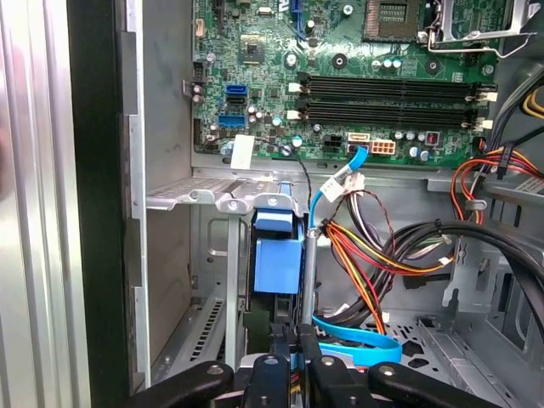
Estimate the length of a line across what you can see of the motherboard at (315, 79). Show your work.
Physical size: about 23.9 cm
Opposite edges: (193, 75), (493, 85)
Apparent size = sqrt((493 - 193)^2 + (85 - 75)^2) = 300 px
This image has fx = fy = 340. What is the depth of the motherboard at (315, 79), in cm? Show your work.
Distance = focal length * physical size / apparent size = 340 * 23.9 / 300 = 27.1 cm
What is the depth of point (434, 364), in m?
0.261
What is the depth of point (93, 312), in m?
0.150
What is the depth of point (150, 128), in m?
0.215
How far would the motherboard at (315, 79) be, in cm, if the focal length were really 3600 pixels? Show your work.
Distance = focal length * physical size / apparent size = 3600 * 23.9 / 300 = 286.8 cm
